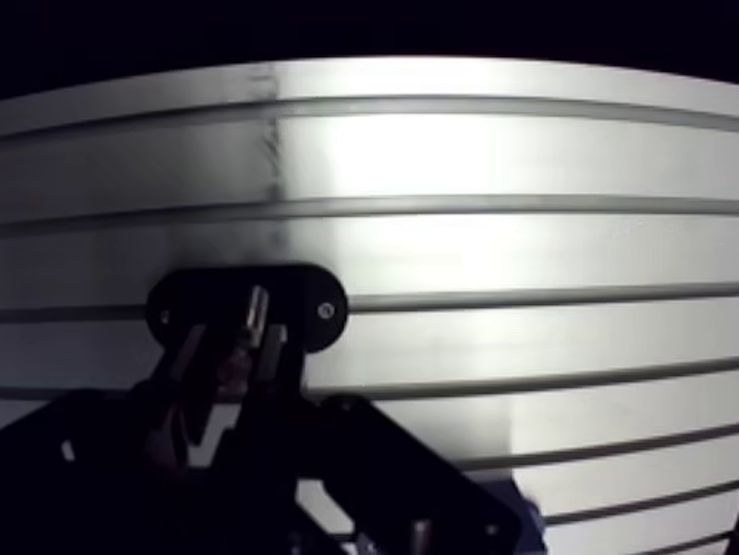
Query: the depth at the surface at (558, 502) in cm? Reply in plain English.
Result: Looks like 32.4 cm.
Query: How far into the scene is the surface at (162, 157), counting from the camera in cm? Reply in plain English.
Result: The surface at (162, 157) sits about 26.7 cm away.
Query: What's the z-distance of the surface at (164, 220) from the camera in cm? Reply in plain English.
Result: Approximately 27.8 cm.
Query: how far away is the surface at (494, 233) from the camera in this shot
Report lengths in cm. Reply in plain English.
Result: Maybe 28.4 cm.
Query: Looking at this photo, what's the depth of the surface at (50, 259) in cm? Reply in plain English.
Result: Roughly 27.5 cm.
